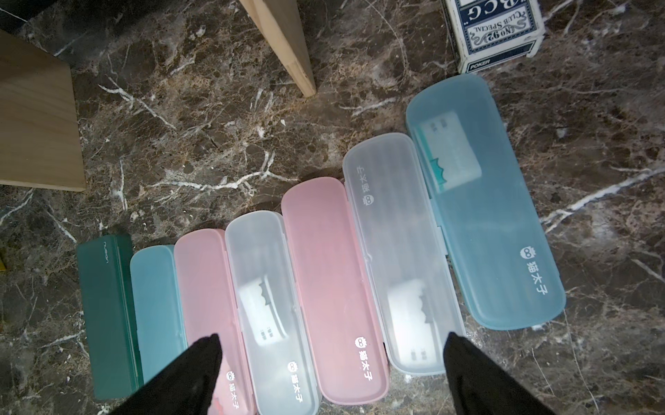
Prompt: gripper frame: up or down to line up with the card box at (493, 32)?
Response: Move up.

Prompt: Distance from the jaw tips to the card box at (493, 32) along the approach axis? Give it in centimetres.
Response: 20 cm along the approach axis.

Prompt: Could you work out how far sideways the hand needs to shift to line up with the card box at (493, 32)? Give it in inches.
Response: It's 6 in right.

